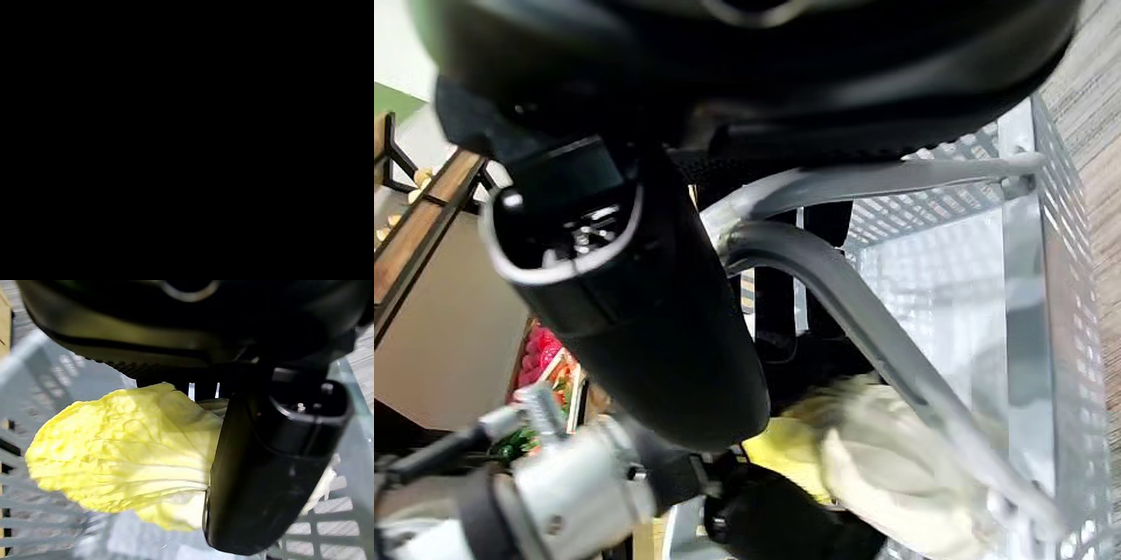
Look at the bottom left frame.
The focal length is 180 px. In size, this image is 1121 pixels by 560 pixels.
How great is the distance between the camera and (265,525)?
69mm

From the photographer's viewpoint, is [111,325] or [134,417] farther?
[134,417]

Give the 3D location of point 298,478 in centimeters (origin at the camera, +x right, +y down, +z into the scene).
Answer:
(3.2, 1.6, 5.4)

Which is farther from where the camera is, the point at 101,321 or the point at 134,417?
the point at 134,417

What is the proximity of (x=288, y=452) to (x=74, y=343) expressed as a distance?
0.077 metres

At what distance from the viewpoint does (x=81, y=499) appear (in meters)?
0.097

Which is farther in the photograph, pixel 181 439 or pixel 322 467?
pixel 181 439

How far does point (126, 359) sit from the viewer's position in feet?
0.228

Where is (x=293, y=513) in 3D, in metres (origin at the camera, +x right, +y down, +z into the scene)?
(0.036, 0.033, 0.066)

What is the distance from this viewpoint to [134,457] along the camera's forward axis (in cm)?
9.1

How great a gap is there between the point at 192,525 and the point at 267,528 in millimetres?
44

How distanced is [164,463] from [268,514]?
5.2 centimetres

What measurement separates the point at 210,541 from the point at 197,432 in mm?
54

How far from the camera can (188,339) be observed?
0.172ft

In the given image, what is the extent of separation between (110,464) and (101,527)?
0.787ft

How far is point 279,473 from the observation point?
5.4 cm

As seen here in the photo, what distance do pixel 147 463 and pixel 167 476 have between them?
1.2 cm

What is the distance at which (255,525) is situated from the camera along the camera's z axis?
0.231 ft

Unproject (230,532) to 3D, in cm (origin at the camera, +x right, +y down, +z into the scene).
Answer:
(1.5, 4.6, 7.6)

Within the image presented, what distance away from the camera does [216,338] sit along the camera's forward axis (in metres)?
0.051

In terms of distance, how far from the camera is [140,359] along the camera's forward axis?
0.223 feet
